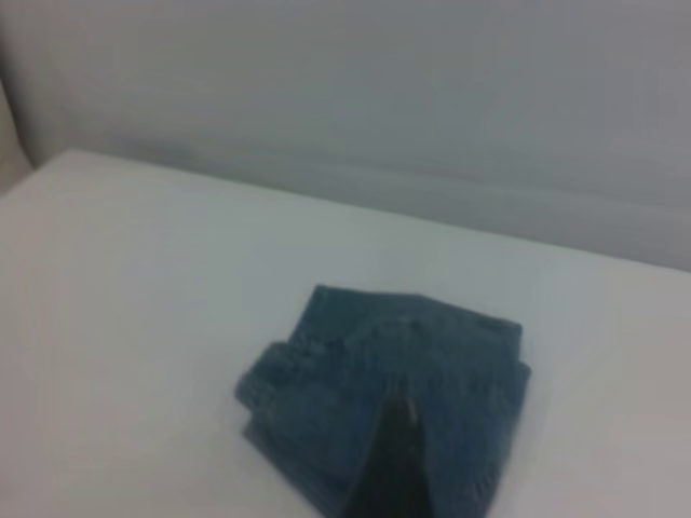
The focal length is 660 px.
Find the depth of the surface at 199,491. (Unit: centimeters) About 64.1 centimetres.
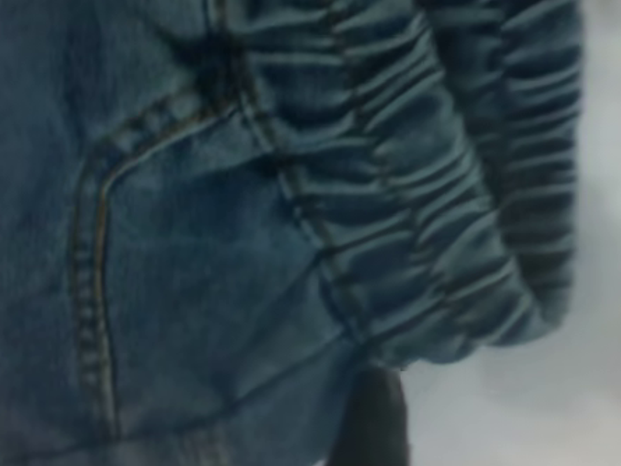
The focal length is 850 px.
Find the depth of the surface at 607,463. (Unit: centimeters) About 21.6 centimetres.
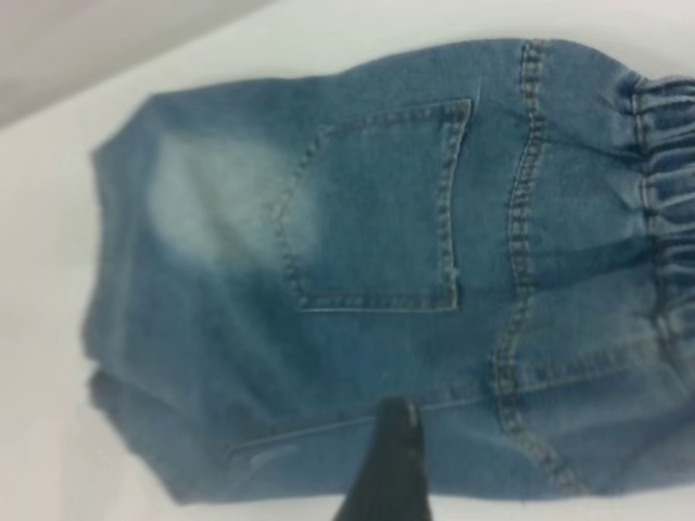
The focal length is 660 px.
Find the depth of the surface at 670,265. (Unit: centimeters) About 27.0 centimetres.
